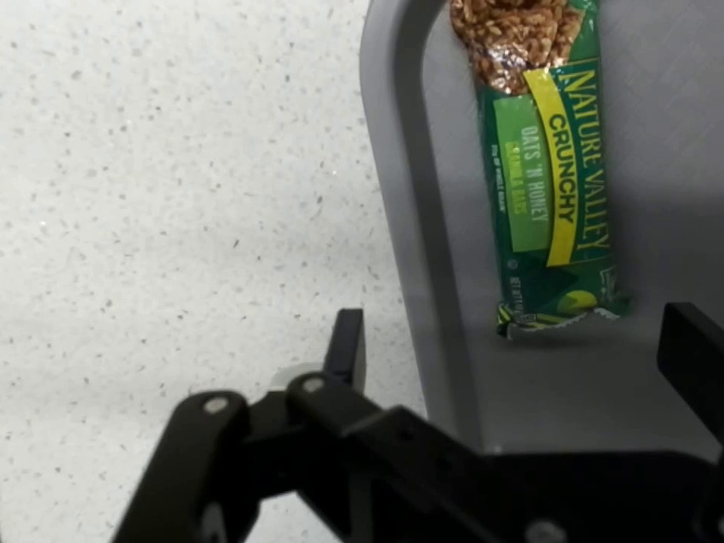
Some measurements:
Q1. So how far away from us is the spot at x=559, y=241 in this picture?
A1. 18.5 centimetres

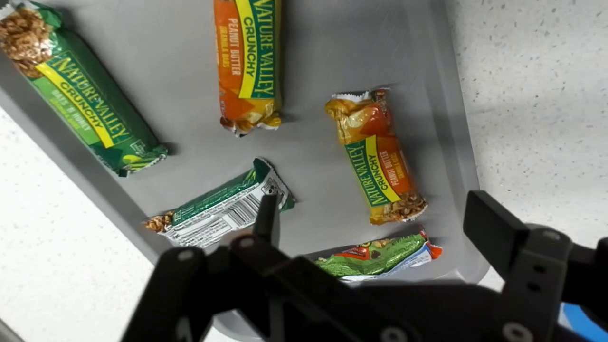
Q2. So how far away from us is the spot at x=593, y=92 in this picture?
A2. 26.3 centimetres

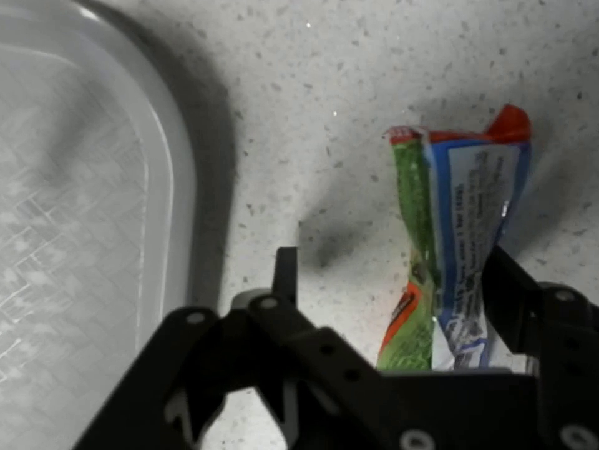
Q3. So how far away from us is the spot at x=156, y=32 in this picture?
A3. 14.8 centimetres

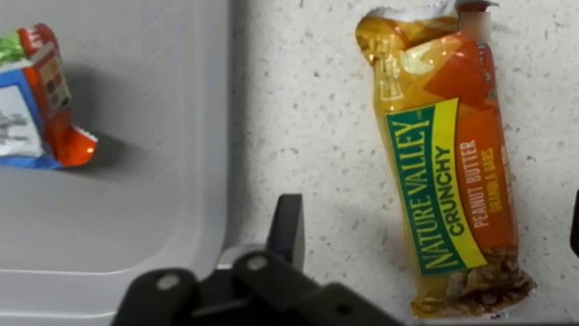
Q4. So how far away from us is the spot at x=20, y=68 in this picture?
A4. 15.5 centimetres

